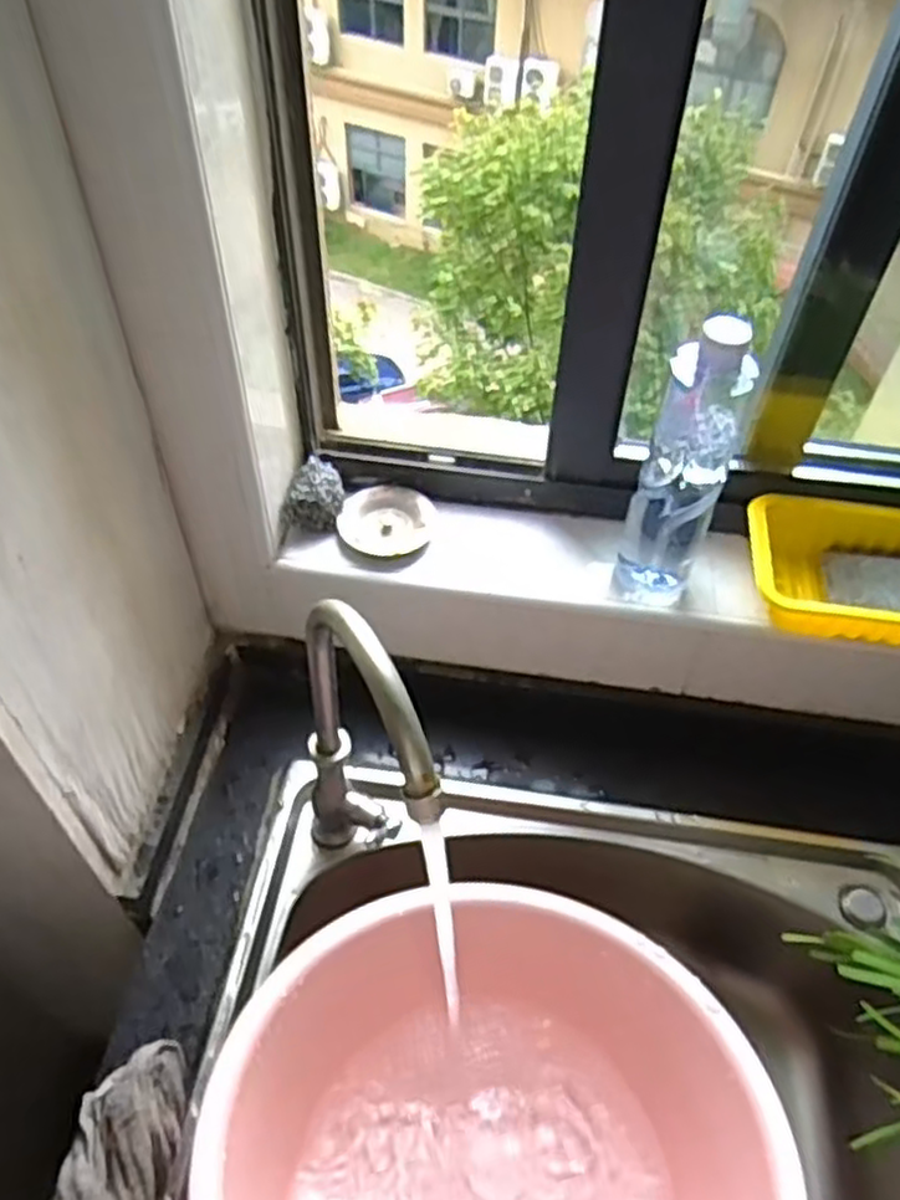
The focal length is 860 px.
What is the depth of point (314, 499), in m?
0.73
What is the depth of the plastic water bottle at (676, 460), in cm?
63.7
